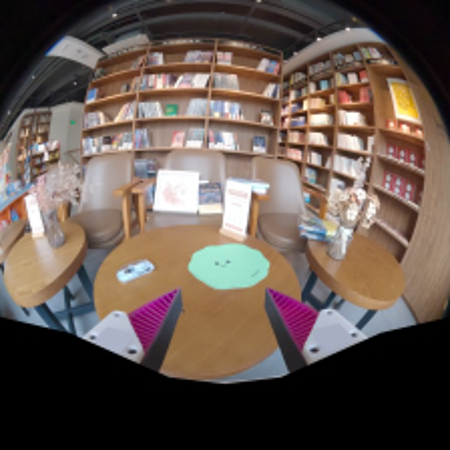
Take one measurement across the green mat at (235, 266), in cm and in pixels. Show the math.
True size ≈ 25.1 cm
Edges: (187, 266), (268, 266)
Apparent size = 268 − 187 = 81 px
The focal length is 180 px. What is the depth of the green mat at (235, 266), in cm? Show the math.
Distance = focal length × true size ÷ apparent size = 180 × 25.1 ÷ 81 = 55.8 cm
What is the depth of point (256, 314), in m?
0.37
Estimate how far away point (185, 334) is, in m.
0.30
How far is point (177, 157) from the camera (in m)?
1.19
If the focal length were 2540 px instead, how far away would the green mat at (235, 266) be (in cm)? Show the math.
Distance = focal length × true size ÷ apparent size = 2540 × 25.1 ÷ 81 = 787.1 cm
